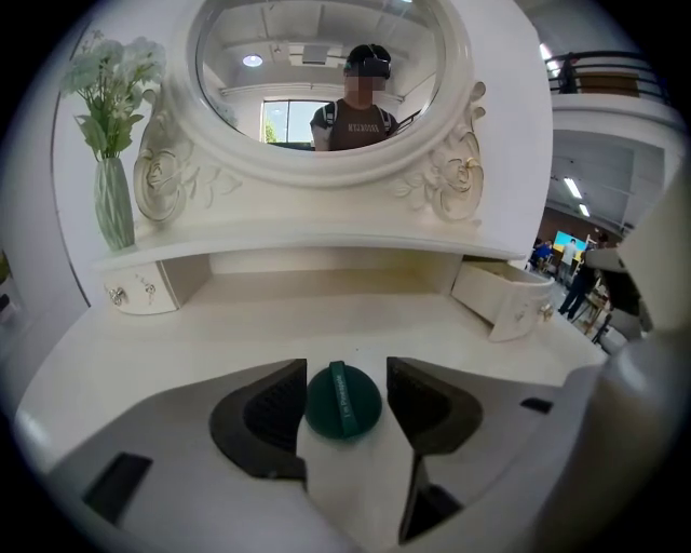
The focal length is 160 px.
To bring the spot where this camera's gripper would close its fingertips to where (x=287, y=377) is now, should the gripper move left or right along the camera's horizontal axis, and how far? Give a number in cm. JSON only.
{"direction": "left", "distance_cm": 3.7}

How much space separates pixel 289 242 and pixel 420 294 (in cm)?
19.7

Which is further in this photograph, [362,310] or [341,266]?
[341,266]

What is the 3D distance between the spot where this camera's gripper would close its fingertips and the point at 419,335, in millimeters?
87

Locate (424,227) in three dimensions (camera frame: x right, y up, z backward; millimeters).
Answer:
(140, 91, -276)

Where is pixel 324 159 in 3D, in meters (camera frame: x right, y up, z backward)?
(-0.033, 0.163, -0.195)

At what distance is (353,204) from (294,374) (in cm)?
24.1

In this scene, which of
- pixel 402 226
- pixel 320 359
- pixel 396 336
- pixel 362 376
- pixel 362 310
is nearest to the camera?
pixel 362 376

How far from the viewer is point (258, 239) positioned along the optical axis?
5.29 inches

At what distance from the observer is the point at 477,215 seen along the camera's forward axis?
288 mm

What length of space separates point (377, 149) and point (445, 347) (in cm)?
26.8

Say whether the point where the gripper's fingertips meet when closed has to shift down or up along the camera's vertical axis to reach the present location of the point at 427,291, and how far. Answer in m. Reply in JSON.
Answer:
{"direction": "up", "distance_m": 0.031}

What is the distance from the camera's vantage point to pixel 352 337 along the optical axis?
15.7cm

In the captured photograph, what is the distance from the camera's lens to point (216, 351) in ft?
0.406

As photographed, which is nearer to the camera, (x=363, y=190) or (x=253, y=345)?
(x=253, y=345)

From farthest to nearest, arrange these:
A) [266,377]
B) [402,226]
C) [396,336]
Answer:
[402,226] > [396,336] > [266,377]

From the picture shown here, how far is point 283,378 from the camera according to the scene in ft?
0.214

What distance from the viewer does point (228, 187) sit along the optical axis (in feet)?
0.630

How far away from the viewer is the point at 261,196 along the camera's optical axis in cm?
21.1

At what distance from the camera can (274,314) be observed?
17.8 centimetres

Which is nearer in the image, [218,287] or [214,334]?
[214,334]

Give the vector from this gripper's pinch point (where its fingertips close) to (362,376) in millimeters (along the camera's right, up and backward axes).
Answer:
(2, -21, 0)

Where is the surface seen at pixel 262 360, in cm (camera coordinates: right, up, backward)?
(-7.7, -7.5, -12.7)

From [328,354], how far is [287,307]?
84mm

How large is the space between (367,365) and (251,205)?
262 millimetres

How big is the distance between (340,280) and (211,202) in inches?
9.55

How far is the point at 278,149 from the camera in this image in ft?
0.599
